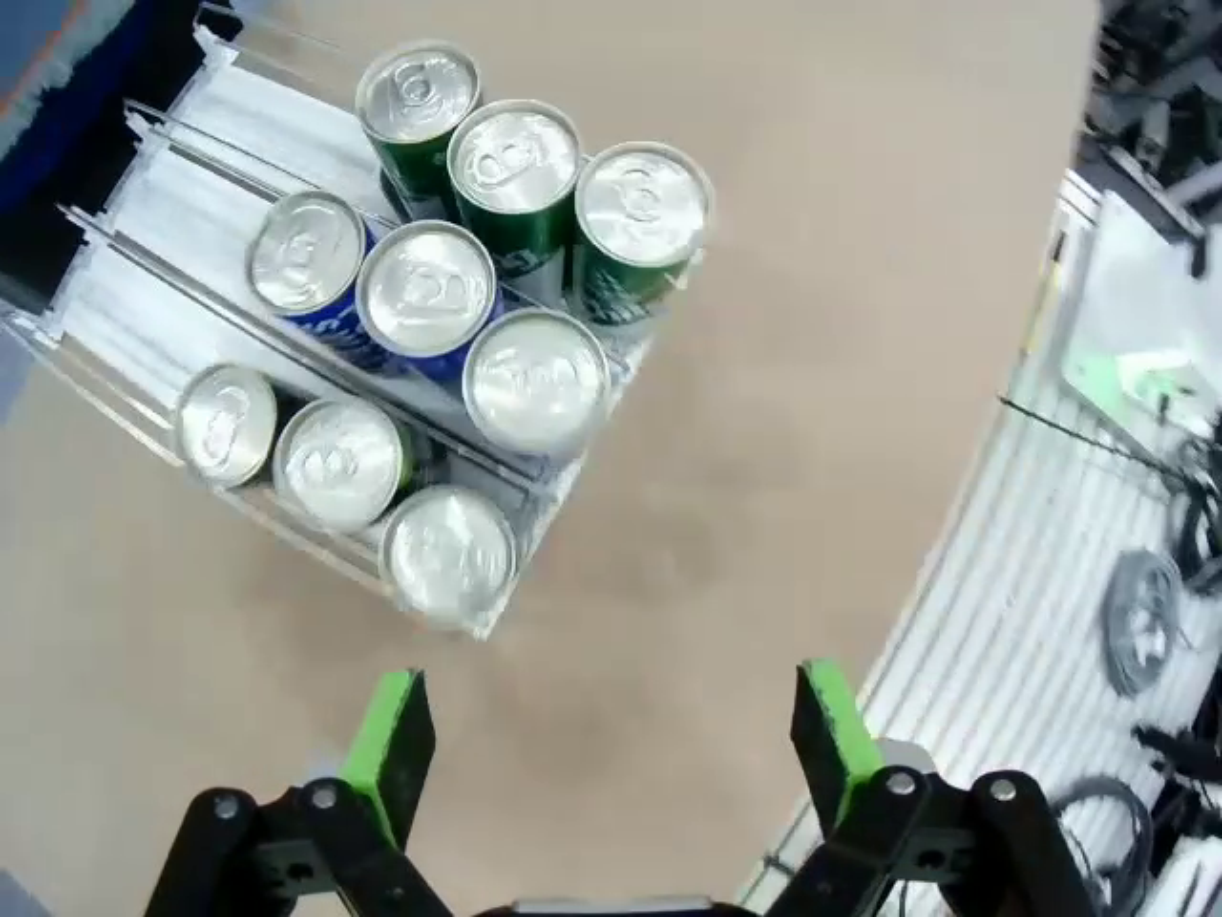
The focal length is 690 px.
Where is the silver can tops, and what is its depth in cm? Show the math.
Pixel: (415, 287)
Edge pixels: (380, 343), (472, 235)
Span in the image = √((472 − 380)² + (343 − 235)²) = 142 px
Real span ≈ 5.2 cm
Depth = focal length × real span ÷ span in the image = 690 × 5.2 ÷ 142 = 25.3 cm
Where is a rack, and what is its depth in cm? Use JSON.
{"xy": [155, 251], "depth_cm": 36.2}
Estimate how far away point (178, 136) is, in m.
0.365
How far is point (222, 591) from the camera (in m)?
0.364
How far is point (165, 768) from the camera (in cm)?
35.5
